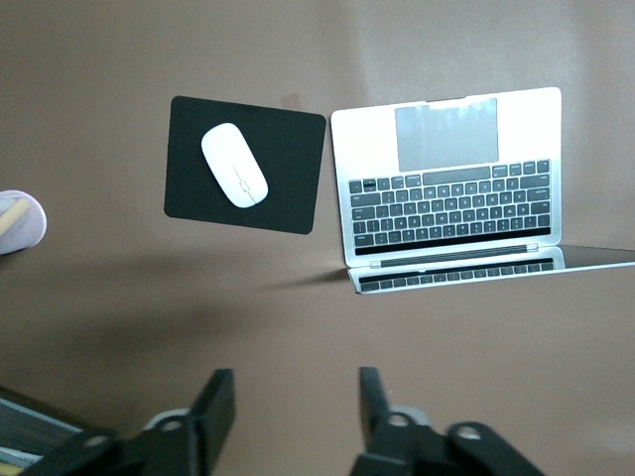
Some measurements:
Prompt: Between saying the keyboard @ (459, 205) is on the photo's right and saying it is on the photo's left, which is the mistake, the second or the first?
Response: The second.

Prompt: If the gripper moved left, as seen from its wrist camera, would that carry it toward the silver-grey laptop?
Response: No.

Prompt: Which side of centre, right or left, is the only one the keyboard @ (459, 205) is present in?
Response: Right.

